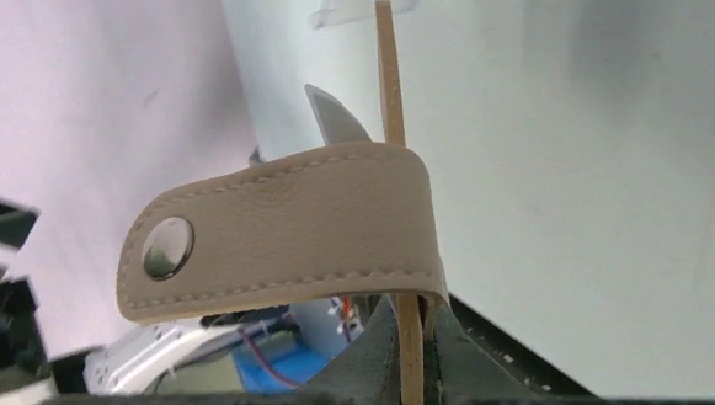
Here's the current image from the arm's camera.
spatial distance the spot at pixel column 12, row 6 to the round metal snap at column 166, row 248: 73.6 centimetres
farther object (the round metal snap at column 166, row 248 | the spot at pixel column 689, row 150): the spot at pixel column 689, row 150
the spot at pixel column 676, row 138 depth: 19.3 centimetres
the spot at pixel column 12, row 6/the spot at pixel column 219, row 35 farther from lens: the spot at pixel column 219, row 35
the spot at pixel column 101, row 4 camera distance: 73.0 centimetres
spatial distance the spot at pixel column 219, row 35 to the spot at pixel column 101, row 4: 14.8 centimetres
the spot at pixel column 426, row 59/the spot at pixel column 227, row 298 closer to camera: the spot at pixel column 227, row 298
